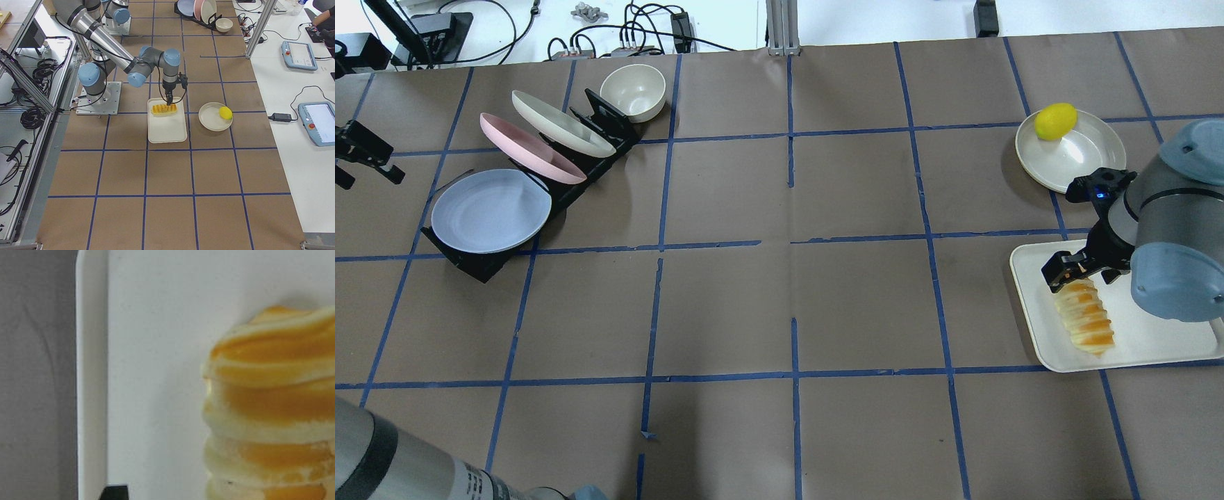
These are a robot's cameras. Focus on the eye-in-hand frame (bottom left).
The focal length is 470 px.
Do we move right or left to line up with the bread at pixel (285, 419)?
Looks like right.
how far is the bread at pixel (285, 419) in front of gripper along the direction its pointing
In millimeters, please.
9 mm along the approach axis.
